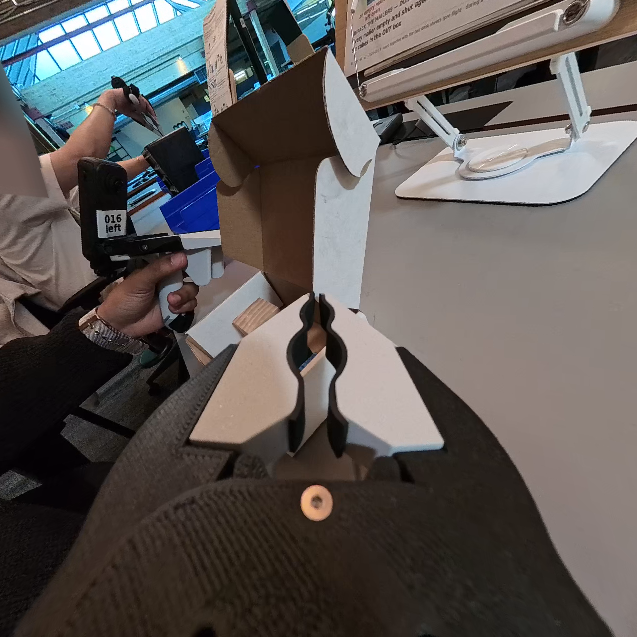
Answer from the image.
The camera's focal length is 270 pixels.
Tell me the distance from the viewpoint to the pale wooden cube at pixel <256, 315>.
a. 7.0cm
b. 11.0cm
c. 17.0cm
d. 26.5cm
d. 26.5cm
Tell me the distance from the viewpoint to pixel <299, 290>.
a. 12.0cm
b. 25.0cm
b. 25.0cm
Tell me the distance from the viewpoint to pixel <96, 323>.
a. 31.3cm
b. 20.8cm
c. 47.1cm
a. 31.3cm
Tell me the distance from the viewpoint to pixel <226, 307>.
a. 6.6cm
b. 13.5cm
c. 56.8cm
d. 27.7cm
d. 27.7cm
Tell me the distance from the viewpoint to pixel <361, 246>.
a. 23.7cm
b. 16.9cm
b. 16.9cm
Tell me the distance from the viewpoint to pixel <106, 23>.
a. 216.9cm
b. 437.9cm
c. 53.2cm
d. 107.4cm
b. 437.9cm
